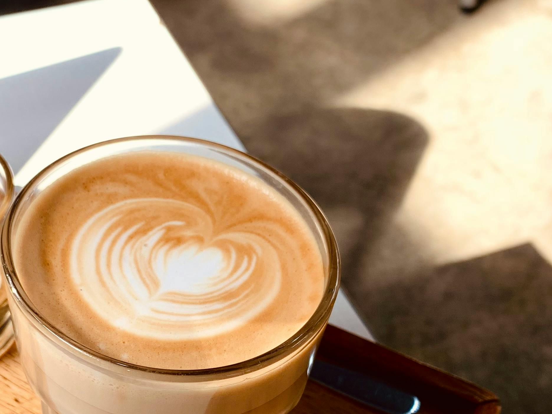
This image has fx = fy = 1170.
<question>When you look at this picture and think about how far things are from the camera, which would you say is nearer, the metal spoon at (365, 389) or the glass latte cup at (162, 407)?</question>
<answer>It looks like the glass latte cup is nearer.</answer>
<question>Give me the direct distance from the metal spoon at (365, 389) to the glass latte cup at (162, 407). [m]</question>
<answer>My estimate is 0.103 metres.</answer>
